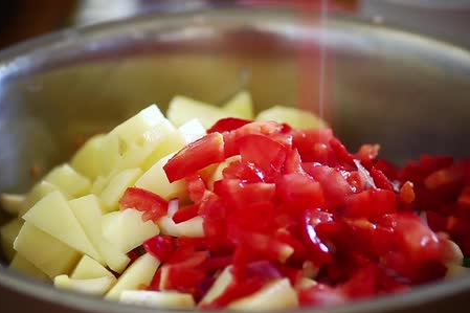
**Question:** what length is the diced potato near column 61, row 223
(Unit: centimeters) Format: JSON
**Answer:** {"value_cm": 3.2}

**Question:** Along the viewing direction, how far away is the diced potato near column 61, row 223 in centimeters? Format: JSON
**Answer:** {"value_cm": 41.4}

